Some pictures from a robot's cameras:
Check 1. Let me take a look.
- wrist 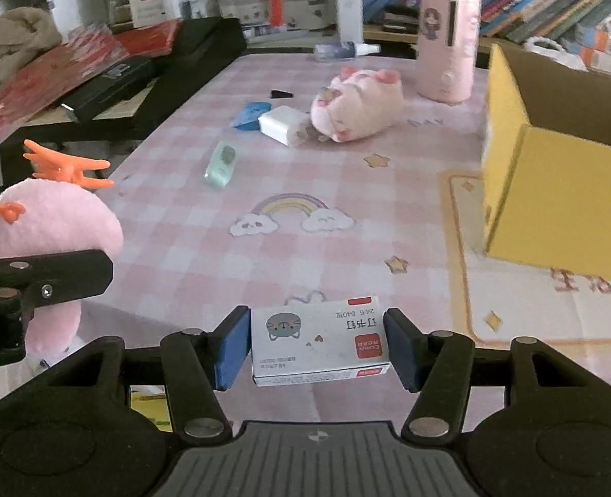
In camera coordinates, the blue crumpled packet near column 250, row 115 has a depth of 0.44 m.
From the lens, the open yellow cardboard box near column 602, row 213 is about 0.22 m away.
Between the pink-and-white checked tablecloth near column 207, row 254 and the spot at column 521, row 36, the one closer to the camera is the pink-and-white checked tablecloth near column 207, row 254.
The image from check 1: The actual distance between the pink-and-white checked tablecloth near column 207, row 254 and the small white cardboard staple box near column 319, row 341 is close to 0.20 m.
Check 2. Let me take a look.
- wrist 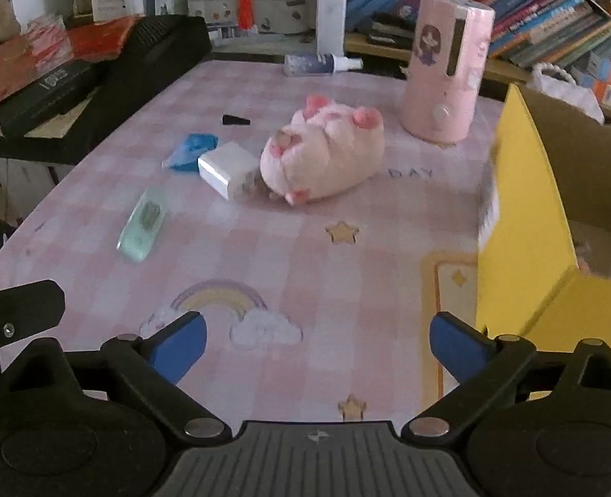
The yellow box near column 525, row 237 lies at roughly 0.19 m from the camera.
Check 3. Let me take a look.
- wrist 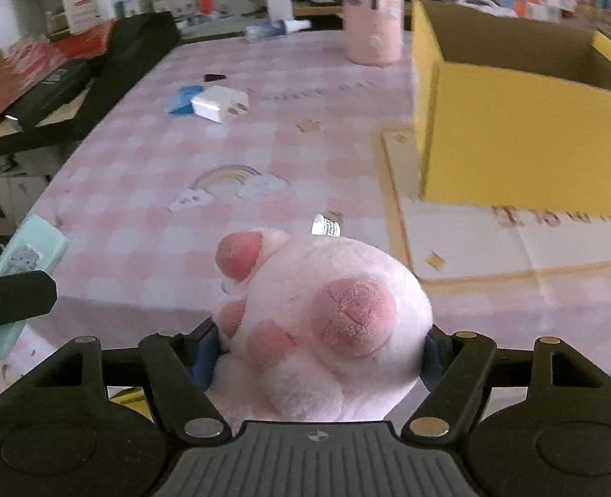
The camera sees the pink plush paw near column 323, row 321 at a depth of 0.09 m.
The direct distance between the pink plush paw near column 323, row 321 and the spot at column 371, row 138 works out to 0.31 m.
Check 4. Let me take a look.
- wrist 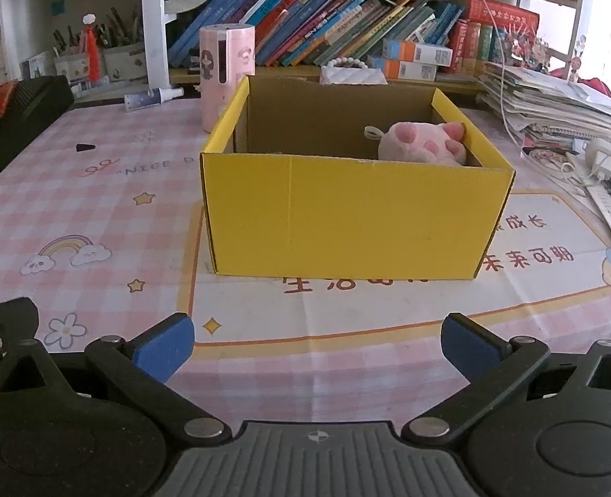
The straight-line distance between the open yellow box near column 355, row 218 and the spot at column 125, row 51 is 0.80 m.
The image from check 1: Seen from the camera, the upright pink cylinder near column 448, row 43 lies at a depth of 0.43 m.
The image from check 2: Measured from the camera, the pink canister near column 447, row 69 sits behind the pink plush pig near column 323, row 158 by 0.06 m.
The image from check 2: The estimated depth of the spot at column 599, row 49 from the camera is 0.48 m.
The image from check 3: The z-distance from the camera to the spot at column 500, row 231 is 0.27 m.
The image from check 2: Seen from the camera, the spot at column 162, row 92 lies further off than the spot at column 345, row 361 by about 0.27 m.
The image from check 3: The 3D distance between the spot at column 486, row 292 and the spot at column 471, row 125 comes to 0.12 m.
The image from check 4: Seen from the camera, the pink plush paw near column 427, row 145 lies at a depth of 0.33 m.
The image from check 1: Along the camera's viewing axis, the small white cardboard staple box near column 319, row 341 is 0.13 m out.
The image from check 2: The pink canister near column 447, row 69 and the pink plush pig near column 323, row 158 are 0.19 m apart.
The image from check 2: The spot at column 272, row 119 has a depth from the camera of 0.44 m.
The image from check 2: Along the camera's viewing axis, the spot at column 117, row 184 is 0.35 m out.
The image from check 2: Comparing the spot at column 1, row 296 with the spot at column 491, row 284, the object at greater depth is the spot at column 491, row 284.
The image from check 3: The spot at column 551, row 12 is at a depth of 0.56 m.
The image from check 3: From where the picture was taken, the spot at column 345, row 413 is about 0.10 m away.
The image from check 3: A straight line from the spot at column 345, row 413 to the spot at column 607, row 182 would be 0.30 m long.
